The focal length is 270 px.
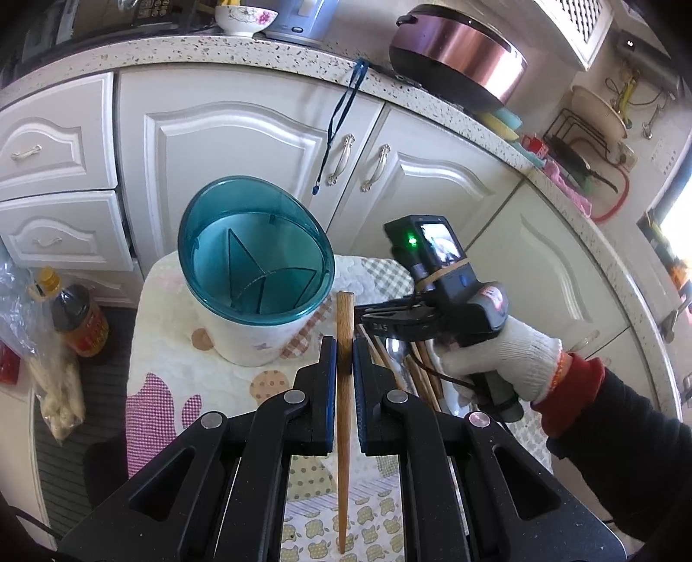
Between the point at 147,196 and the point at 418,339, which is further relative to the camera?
the point at 147,196

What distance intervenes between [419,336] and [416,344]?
0.141 m

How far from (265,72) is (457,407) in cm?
52.4

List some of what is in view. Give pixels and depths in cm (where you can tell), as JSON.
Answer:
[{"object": "metal spoon", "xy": [396, 350], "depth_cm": 32.0}, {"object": "quilted cloth", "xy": [173, 368], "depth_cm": 21.5}, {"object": "utensil holder", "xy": [255, 277]}, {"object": "sauce bottle", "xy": [76, 320]}, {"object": "wooden chopstick", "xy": [345, 368], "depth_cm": 11.4}]

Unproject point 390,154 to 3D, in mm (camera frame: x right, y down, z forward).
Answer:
(91, -240, 451)

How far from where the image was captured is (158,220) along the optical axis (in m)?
0.437

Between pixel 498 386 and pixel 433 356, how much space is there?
14.0 cm

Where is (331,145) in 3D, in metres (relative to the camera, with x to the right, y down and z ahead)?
(-0.019, -0.234, 0.411)

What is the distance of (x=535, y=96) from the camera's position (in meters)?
0.667

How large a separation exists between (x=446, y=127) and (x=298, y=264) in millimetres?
397

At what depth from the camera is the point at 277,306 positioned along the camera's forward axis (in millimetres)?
211

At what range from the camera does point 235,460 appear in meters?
0.060

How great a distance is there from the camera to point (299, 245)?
9.25 inches

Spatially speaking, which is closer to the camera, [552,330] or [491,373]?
[491,373]

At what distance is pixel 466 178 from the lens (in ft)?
1.736

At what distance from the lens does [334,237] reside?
0.609 meters

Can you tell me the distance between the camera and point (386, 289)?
390 mm

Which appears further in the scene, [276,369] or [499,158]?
[499,158]
